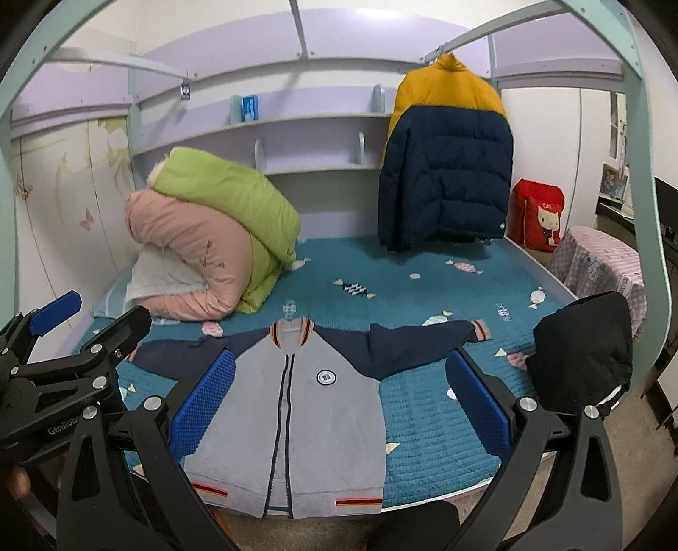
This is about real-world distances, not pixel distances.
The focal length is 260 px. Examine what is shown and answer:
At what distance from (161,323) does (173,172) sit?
1.708 feet

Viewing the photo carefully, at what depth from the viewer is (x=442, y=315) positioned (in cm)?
78.0

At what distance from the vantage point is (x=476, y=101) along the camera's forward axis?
70.1 cm

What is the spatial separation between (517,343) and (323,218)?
99.9cm

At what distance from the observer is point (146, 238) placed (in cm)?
68.3

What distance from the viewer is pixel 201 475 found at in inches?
13.97

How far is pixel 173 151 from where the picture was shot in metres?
0.70

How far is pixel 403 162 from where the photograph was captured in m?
0.82

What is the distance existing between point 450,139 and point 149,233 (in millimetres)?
1084

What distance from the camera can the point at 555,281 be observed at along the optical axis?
0.77m

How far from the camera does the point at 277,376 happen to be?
23.83 inches

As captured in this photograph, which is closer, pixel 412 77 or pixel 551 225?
pixel 412 77

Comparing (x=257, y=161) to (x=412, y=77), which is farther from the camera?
(x=257, y=161)

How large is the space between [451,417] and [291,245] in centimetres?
76.5

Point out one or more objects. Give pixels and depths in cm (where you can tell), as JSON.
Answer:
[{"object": "dark garment", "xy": [581, 352]}, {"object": "red bag", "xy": [538, 216], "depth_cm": 110.4}]

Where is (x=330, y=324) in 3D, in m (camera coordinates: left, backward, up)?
(0.034, -0.770, -0.140)

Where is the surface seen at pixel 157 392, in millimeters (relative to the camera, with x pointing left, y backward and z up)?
(491, -519, -306)

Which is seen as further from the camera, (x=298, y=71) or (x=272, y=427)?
(x=298, y=71)
